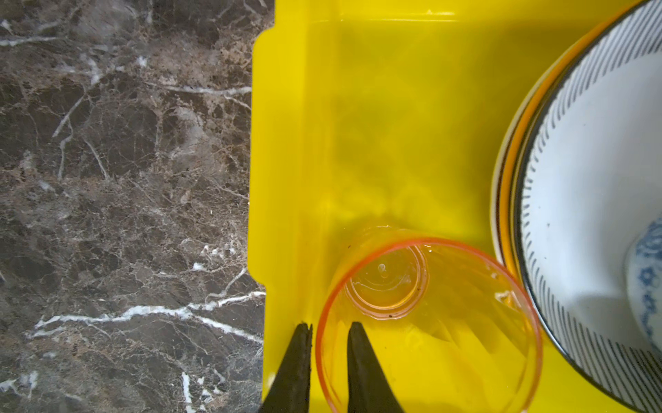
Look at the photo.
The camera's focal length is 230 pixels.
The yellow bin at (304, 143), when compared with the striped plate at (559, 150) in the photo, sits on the left.
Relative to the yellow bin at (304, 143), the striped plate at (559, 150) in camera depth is farther.
